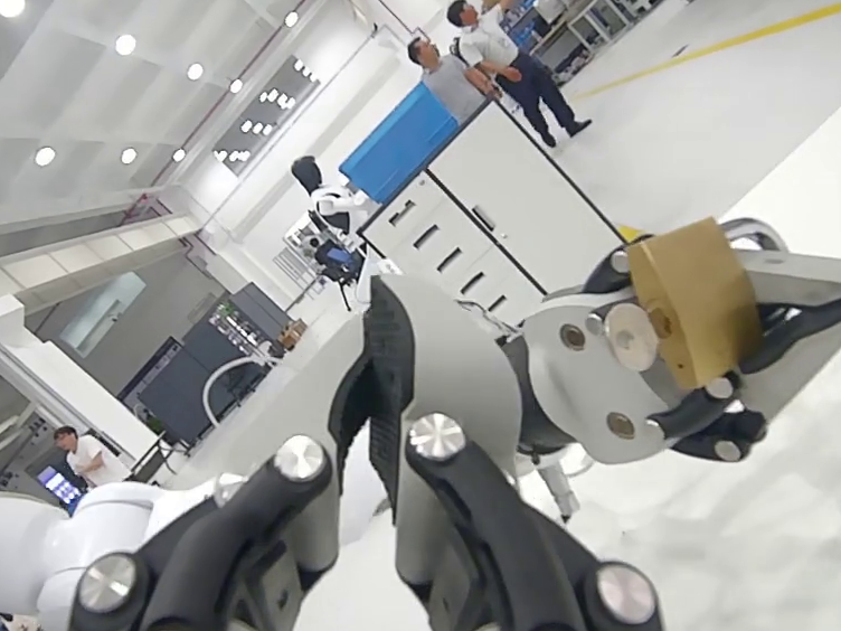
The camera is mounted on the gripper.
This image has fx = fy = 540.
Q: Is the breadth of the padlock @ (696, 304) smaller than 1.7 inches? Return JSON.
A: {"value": true}
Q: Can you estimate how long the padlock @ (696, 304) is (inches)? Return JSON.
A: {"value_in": 1.8}
